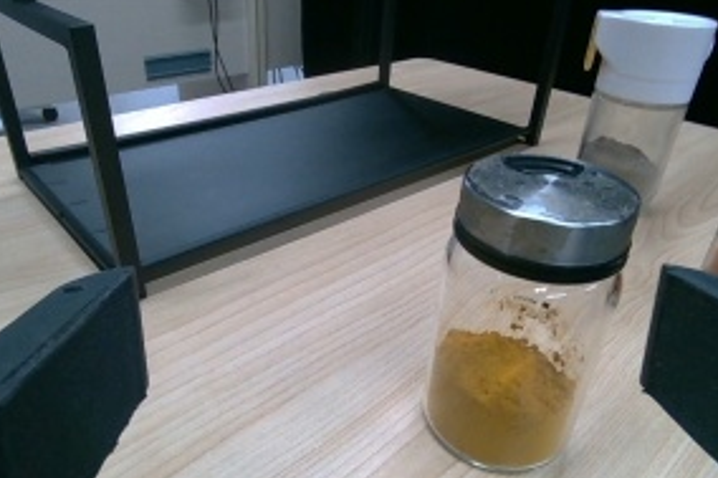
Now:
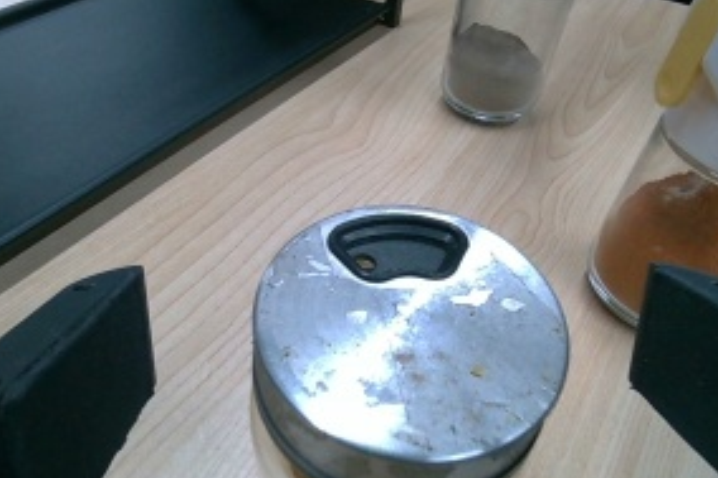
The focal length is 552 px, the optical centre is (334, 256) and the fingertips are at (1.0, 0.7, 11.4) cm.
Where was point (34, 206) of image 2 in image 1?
[270, 211]
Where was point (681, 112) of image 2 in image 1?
out of view
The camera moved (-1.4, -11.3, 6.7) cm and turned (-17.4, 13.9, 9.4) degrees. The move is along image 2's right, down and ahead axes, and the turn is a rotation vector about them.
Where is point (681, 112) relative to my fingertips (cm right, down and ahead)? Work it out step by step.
Match in image 1: out of view, so can't triangulate
Depth ≈ 22.4 cm
Right of the camera ≈ 14.3 cm
Down from the camera ≈ -5.9 cm
Offset = (right, down, depth) - fingertips = (14.3, -5.9, 22.4) - (1.0, 0.7, 11.4) = (13.3, -6.6, 11.0) cm
Is that point where the fingertips would close? no
